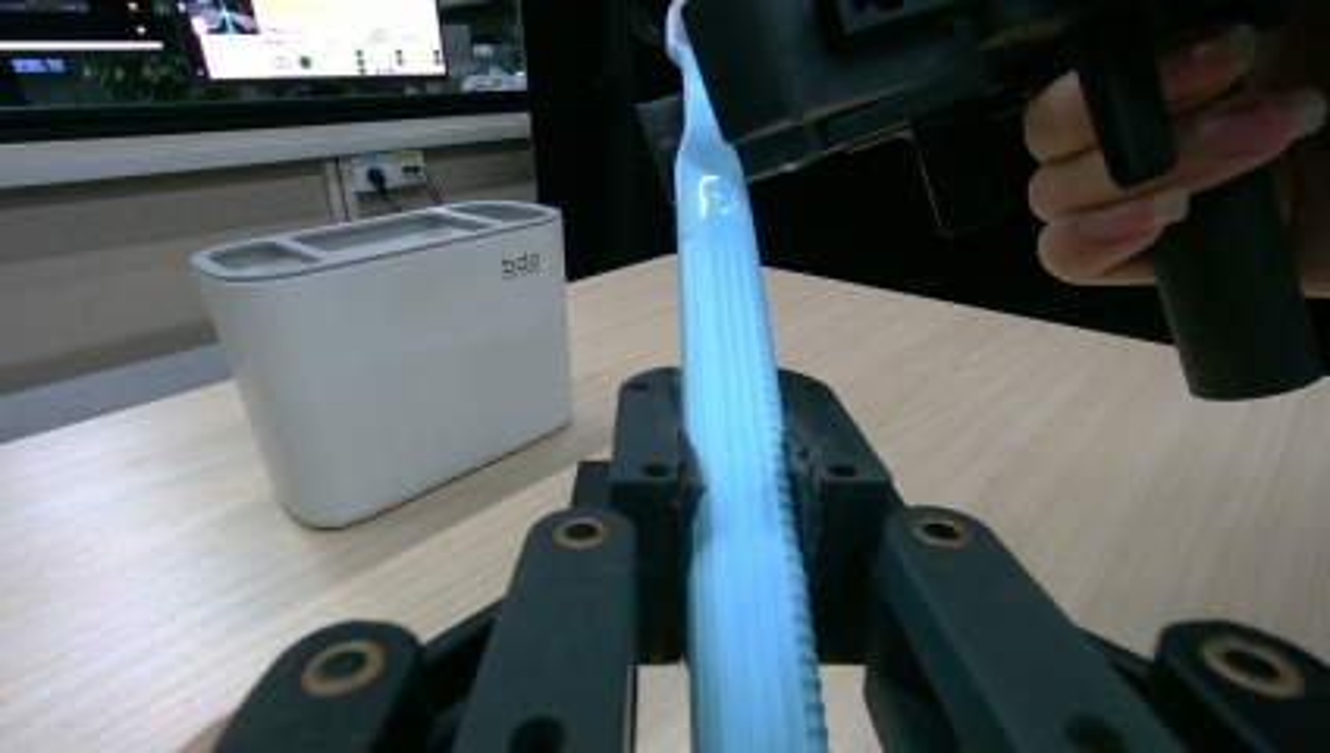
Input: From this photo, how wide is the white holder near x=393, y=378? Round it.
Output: For the white holder near x=393, y=378, the width is 5 in.
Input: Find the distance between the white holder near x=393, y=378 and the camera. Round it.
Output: Along the camera's viewing axis, the white holder near x=393, y=378 is 11 in out.
